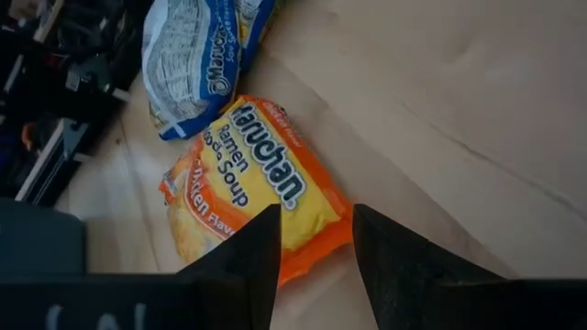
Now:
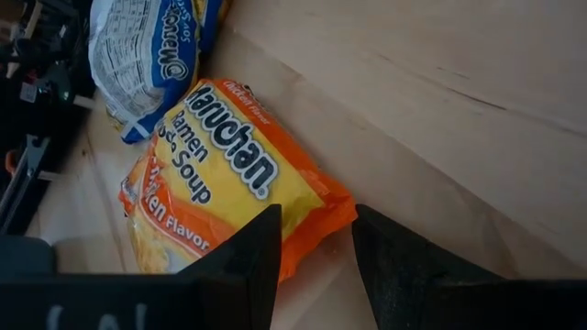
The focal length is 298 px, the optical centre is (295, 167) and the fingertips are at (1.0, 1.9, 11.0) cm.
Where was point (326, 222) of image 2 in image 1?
[341, 234]
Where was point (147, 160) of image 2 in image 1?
[190, 161]
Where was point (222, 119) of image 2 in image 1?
[261, 138]
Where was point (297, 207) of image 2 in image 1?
[318, 219]
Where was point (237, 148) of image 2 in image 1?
[273, 164]
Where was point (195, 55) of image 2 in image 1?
[236, 73]
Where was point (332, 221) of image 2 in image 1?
[345, 234]
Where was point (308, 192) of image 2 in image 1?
[328, 208]
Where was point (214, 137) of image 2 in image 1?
[254, 152]
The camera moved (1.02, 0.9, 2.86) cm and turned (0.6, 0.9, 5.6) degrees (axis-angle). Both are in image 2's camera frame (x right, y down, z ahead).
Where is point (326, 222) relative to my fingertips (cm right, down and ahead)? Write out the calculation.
Match in image 1: (341, 234)
Lens distortion: small
Without the rotation = (341, 234) rotated by (-0.6, -0.9, -5.6) degrees = (343, 233)
Shift in x = 343 - 326 = 17 px
Pixels from centre = 343 - 295 = 48 px
Depth = (focal length * move right - pixels from centre * move ahead) / shift = (298 * 1.02 - 48 * 2.86) / 17 = (303.96 - 137.28) / 17 = 166.68 / 17 = 9.8 cm
Right of the camera = (x - centre x) * depth / focal length = (326 - 295) * 9.8 / 298 = 1.0 cm
Down from the camera = (y - centre y) * depth / focal length = (222 - 167) * 9.8 / 298 = 1.8 cm
From the fingertips = (right, down, depth) - fingertips = (1.0, 1.8, 9.8) - (1.0, 1.9, 11.0) = (0.0, -0.1, -1.2) cm
Would the fingertips close on that exact spot? yes
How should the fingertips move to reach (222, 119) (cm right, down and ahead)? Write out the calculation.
Match in image 1: (261, 138)
Lens distortion: small
Without the rotation = (261, 138) rotated by (-0.6, -0.9, -5.6) degrees = (254, 145)
Shift in x = 254 - 222 = 32 px
Pixels from centre = 254 - 295 = -41 px
Depth = (focal length * move right - pixels from centre * move ahead) / shift = (298 * 1.02 - (-41) * 2.86) / 32 = (303.96 - (-117.26)) / 32 = 421.22 / 32 = 13.2 cm
Right of the camera = (x - centre x) * depth / focal length = (222 - 295) * 13.2 / 298 = -3.2 cm
Down from the camera = (y - centre y) * depth / focal length = (119 - 167) * 13.2 / 298 = -2.1 cm
From the fingertips = (right, down, depth) - fingertips = (-3.2, -2.1, 13.2) - (1.0, 1.9, 11.0) = (-4.2, -4.0, 2.2) cm
Would the fingertips close on that exact spot? no
